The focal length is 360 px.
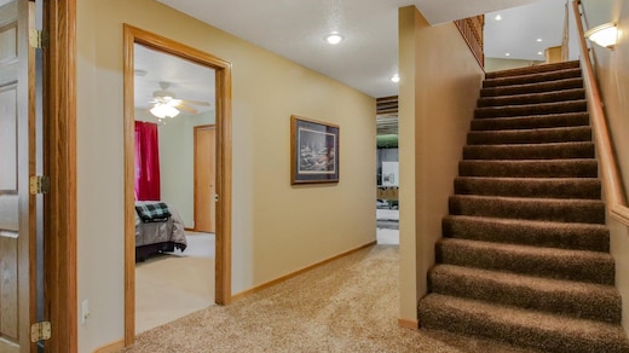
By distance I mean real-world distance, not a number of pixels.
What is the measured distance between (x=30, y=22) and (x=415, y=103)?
7.73 ft

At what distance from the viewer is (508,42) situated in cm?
837

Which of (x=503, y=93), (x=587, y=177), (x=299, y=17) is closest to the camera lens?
(x=299, y=17)

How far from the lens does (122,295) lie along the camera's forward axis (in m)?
2.28

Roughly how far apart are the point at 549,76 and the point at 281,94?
11.4 feet

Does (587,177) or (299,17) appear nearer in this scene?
(299,17)

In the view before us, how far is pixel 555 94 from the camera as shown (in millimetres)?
4347

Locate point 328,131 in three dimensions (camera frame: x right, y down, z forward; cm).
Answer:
(16, -56, 448)

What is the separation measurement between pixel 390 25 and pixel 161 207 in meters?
3.78

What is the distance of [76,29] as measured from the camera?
1915 millimetres

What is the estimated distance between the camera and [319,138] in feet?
14.1

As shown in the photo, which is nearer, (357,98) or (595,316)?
(595,316)

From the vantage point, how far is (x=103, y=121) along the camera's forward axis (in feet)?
7.12

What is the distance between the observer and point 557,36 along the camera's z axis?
821 cm

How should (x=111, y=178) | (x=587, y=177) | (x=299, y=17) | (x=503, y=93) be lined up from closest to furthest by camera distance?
(x=111, y=178), (x=299, y=17), (x=587, y=177), (x=503, y=93)

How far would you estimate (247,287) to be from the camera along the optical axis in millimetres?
3293

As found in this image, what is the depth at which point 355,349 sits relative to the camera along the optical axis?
232cm

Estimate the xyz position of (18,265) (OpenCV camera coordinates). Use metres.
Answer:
(-1.50, 0.45, 1.76)

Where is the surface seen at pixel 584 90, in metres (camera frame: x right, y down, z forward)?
(3.03, -0.97, 4.18)

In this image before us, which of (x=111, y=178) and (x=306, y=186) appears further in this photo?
(x=306, y=186)

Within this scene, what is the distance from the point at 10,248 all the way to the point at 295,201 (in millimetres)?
2546

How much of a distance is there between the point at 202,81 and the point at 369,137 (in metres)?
2.54

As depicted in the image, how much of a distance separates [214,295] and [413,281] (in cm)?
175
